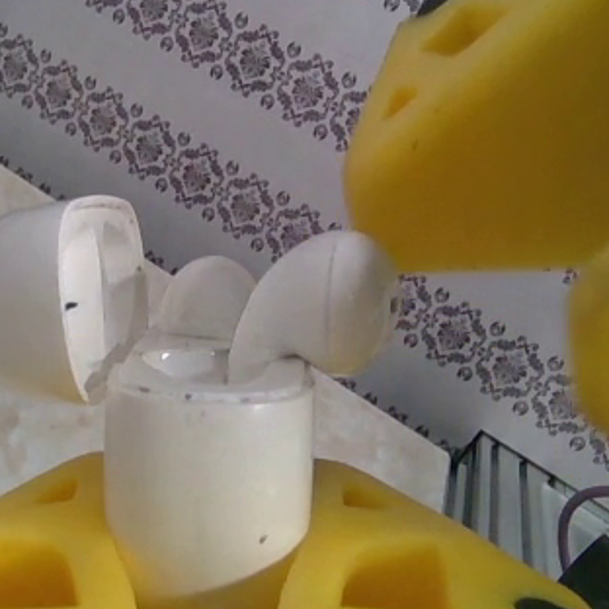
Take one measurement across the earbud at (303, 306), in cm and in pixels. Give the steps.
Physical size ≈ 1.7 cm
Opposite edges: (242, 312), (394, 298)
Size in the image = sqrt((394 - 242)^2 + (312 - 298)^2) = 153 px
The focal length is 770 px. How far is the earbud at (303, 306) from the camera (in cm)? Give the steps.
Distance = focal length * physical size / size in the image = 770 * 1.7 / 153 = 8.6 cm
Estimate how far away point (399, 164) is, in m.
0.09
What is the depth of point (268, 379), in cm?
7.9
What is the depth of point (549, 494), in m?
0.70
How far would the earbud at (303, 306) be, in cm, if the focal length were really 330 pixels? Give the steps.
Distance = focal length * physical size / size in the image = 330 * 1.7 / 153 = 3.7 cm
